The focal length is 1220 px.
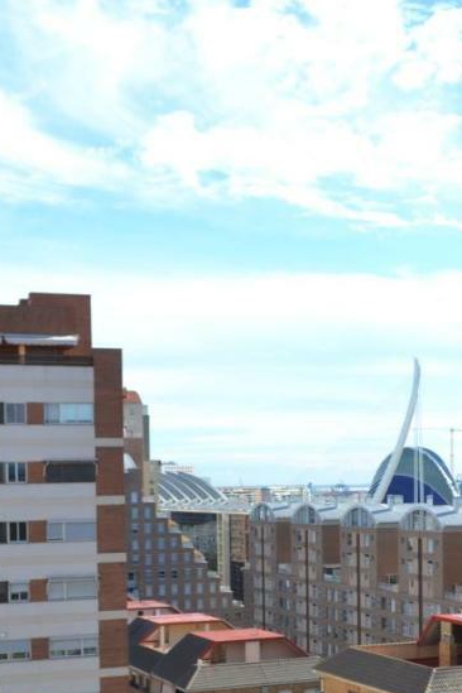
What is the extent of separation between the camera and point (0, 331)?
42.2 metres

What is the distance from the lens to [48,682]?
39557 millimetres

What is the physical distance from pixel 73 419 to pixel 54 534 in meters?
3.85

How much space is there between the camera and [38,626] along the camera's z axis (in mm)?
39727

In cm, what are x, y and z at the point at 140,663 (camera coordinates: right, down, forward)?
(-592, 2041, 7767)

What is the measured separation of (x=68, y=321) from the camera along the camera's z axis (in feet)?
141

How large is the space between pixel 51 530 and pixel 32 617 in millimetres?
2905

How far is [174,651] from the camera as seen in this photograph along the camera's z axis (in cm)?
7455

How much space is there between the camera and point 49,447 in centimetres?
4079

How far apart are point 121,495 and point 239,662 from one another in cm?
3401

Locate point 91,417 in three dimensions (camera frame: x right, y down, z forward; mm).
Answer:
(-4618, 2406, 41281)

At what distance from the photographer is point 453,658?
4861 cm

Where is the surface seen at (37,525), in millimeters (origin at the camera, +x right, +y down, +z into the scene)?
(-6330, 5889, 40239)

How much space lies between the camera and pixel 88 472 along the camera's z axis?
41.0m

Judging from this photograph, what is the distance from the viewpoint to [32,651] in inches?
1558
